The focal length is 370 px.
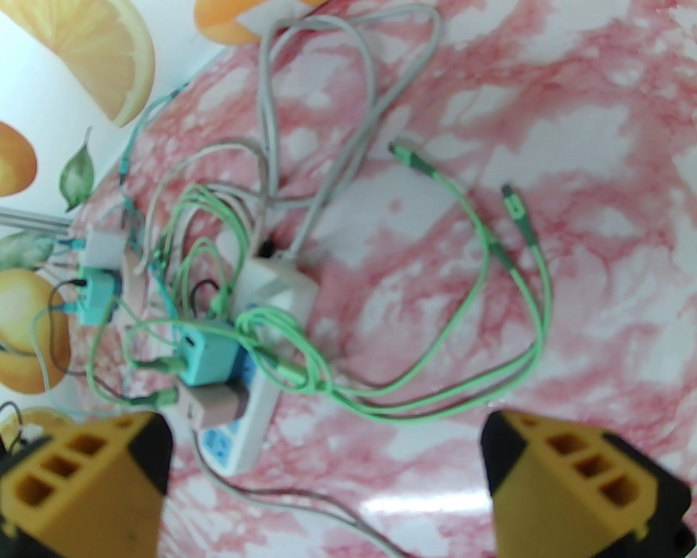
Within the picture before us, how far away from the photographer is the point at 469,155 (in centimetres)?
20.3

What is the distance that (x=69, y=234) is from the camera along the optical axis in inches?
25.66

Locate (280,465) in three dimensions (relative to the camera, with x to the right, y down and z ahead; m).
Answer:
(-0.038, 0.165, 0.263)

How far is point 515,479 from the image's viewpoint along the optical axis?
0.226 feet

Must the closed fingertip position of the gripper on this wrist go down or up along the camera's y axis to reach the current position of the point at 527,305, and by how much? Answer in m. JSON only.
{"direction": "up", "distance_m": 0.026}

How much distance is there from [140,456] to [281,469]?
223 mm

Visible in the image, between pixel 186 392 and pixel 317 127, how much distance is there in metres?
0.22

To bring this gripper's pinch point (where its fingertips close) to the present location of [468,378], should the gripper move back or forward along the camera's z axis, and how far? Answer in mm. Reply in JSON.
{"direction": "forward", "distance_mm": 102}

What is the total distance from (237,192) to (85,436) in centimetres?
26.3

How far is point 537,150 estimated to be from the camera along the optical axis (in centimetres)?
17.8

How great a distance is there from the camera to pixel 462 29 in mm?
206

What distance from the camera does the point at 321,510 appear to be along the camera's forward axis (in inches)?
9.33

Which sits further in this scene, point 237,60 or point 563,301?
point 237,60

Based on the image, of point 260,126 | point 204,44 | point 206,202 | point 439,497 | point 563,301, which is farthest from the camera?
point 204,44

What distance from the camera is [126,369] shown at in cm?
42.4

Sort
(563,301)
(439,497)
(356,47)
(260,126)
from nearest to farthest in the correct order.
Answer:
(563,301), (439,497), (356,47), (260,126)

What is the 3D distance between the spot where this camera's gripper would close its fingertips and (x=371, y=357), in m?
0.14

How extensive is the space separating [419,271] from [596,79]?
17.8cm

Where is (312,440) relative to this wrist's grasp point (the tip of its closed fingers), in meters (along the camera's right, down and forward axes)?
(-0.013, 0.082, 0.158)

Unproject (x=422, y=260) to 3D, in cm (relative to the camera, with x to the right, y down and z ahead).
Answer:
(5.8, -0.2, 21.6)

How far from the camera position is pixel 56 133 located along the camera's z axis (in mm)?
428

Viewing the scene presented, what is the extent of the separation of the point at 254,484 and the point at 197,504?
4.84 inches

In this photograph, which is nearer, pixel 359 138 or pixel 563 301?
pixel 563 301

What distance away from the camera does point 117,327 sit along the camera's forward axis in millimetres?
447

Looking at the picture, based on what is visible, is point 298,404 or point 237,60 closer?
point 298,404

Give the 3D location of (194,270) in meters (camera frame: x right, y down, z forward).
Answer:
(-0.130, 0.006, 0.343)

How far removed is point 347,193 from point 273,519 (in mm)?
288
